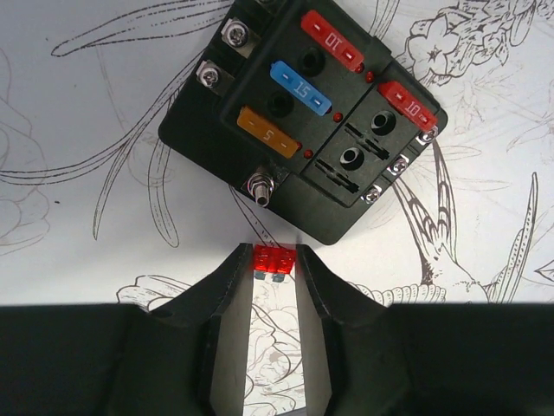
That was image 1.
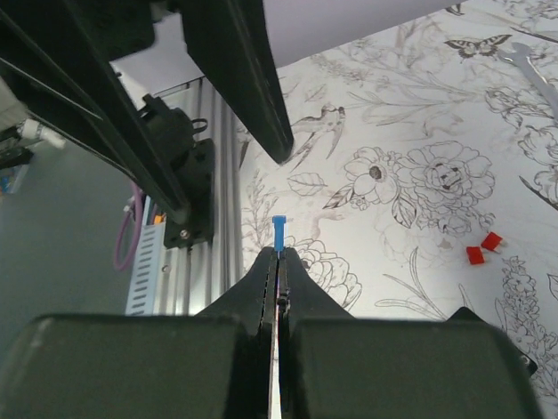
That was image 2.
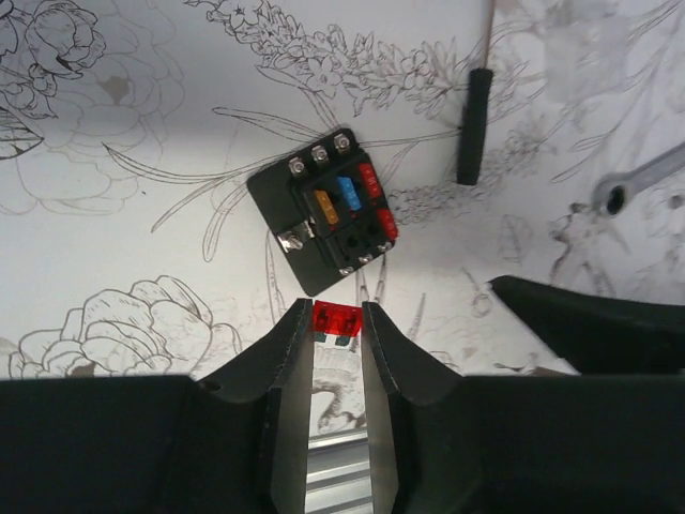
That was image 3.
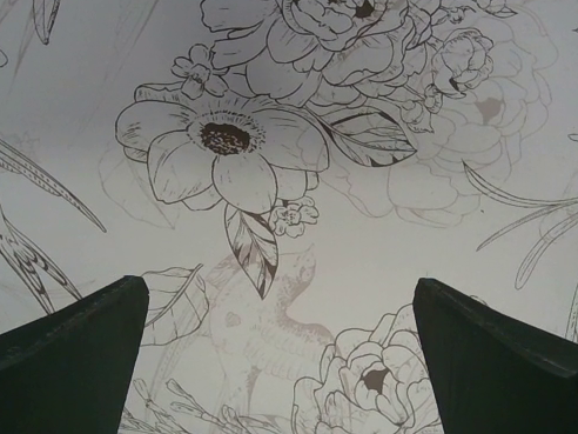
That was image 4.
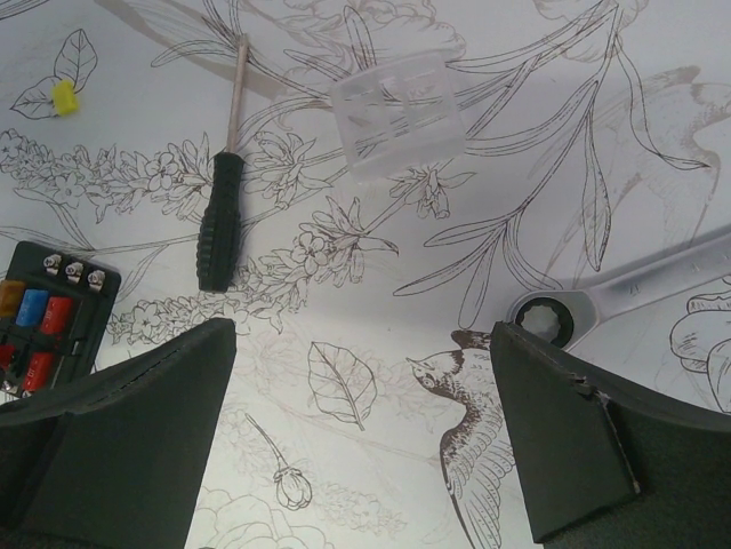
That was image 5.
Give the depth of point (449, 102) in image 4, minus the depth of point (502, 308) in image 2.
-8.8 centimeters.
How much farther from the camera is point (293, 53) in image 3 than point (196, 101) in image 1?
11.0 centimeters.
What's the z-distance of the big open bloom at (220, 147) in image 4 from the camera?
About 22.0 centimeters.
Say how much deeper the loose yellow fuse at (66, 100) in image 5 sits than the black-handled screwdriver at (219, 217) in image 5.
About 3.7 centimeters.
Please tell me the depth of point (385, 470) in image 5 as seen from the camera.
About 22.3 centimeters.
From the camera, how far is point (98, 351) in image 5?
About 25.3 centimeters.
